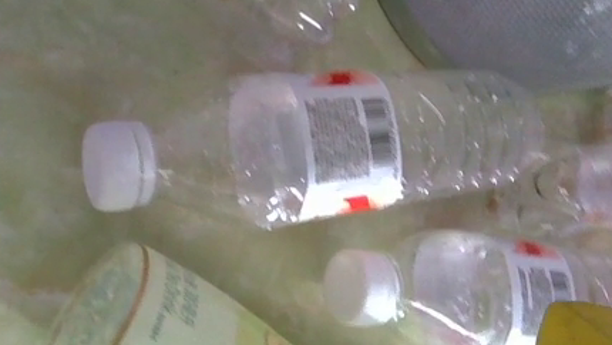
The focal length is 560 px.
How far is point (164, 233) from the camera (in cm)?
24.0
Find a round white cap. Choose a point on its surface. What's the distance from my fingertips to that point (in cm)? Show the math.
Where the fingertips would meet: pixel (258, 294), depth ~ 9.5 cm
Round white cap: pixel (117, 148), depth ~ 19.4 cm
Ahead = object depth - fingertip depth = 19.4 - 9.5 = 9.9 cm
Right of the fingertips ~ -4.8 cm
Down from the fingertips ~ -2.0 cm
Total distance = sqrt(ahead**2 + right**2 + down**2) = sqrt(9.9**2 + (-4.8)**2 + (-2.0)**2) = 11.2 cm
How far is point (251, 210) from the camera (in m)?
0.211
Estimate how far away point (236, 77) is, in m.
0.269
